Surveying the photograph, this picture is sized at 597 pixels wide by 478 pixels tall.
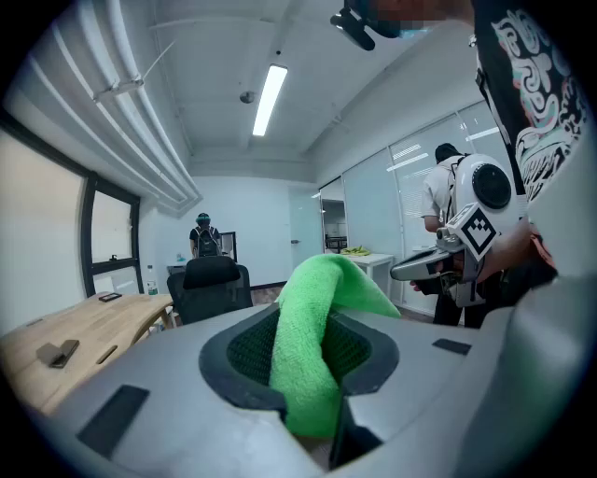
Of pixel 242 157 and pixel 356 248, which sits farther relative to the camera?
pixel 242 157

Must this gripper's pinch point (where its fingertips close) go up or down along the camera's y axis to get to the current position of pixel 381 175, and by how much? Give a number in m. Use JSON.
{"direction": "up", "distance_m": 1.056}

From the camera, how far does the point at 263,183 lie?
317.1 cm

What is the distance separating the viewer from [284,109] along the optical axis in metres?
2.150

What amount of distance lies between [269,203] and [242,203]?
594 mm

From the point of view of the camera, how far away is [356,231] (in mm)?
2538

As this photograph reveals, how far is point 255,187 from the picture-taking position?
309.6 centimetres

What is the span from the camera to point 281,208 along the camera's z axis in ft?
10.775

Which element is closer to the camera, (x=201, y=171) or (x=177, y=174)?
(x=177, y=174)

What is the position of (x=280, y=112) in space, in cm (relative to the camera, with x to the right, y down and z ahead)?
(-35.1, -243.7, 220.5)

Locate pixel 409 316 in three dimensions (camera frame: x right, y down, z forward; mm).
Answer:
(1421, 1019, 1369)

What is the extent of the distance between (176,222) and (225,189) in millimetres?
1265

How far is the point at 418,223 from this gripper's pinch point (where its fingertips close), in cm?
213.2

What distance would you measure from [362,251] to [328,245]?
1649mm

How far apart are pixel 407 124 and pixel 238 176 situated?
3364 mm

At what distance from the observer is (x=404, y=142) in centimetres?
151.3

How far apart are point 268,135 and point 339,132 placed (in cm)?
163.4

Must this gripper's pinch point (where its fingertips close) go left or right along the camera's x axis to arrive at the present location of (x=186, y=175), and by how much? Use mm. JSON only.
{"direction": "left", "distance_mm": 1621}

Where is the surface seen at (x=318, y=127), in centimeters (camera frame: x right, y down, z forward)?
(45.3, -245.6, 266.4)

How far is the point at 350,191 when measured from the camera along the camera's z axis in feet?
8.610

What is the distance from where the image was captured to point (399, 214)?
68.95 inches

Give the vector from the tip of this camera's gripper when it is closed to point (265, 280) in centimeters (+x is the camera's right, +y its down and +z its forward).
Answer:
(-75.0, 92.9, 293.7)

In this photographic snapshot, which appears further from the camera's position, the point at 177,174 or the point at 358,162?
the point at 358,162

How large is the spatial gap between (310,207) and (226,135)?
263.6 centimetres

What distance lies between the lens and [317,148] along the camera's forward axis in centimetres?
347.5
